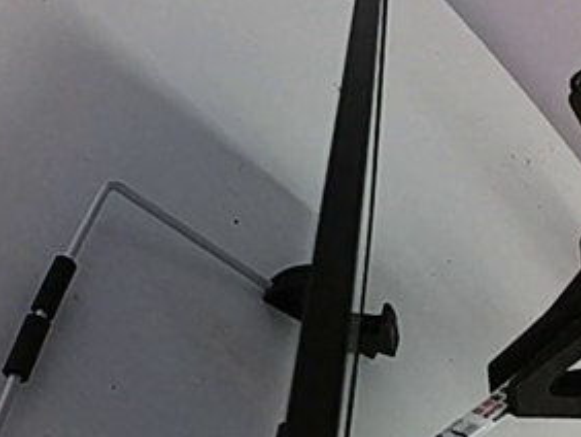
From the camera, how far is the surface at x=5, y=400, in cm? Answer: I'd say 24.0 cm.
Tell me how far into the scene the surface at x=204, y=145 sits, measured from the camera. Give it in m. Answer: Estimated at 0.392 m.
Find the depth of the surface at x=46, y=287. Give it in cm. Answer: Estimated at 26.8 cm.
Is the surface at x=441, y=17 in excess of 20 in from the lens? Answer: yep
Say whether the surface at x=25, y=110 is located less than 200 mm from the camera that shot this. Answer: nope
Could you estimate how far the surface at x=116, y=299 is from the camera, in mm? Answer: Roughly 297 mm from the viewpoint.
